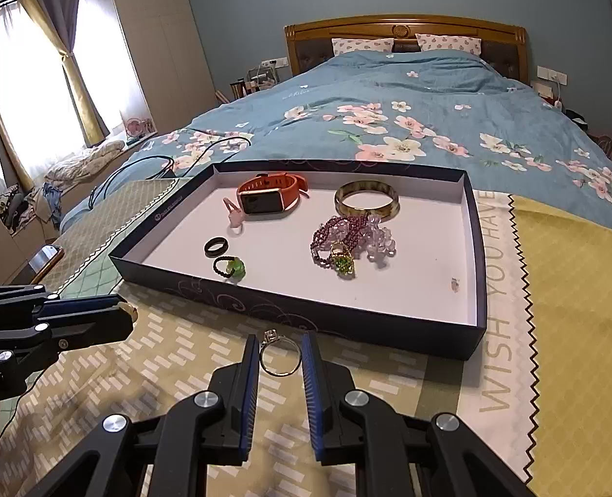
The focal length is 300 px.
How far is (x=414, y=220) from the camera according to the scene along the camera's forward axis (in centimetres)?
25.8

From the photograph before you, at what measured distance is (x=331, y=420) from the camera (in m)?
0.073

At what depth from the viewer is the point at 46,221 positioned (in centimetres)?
145.0

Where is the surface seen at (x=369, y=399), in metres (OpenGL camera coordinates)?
(0.019, -0.044, -0.078)

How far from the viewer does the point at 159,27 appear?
6.124ft

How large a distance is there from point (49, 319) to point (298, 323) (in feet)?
0.478

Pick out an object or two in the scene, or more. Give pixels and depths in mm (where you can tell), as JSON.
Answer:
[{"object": "tray", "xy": [301, 314], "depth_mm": 176}, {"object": "yellow cloth", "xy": [593, 323]}, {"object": "thin gold ring", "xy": [280, 358]}]

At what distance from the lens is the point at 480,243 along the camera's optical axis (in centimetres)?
18.1

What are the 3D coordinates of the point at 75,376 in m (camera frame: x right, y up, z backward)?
(-0.182, -0.099, -0.169)

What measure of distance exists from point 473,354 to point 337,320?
88 millimetres

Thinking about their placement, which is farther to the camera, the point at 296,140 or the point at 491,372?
the point at 296,140

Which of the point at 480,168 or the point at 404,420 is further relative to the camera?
the point at 480,168

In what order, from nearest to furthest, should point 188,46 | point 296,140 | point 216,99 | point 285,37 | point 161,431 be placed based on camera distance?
point 161,431 → point 296,140 → point 285,37 → point 188,46 → point 216,99

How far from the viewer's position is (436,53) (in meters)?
1.441

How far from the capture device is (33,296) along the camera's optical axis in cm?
12.4

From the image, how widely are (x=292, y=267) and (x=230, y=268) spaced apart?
4.8cm

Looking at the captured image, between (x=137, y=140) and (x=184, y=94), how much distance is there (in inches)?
25.11

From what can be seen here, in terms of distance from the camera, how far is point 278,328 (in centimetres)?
19.1
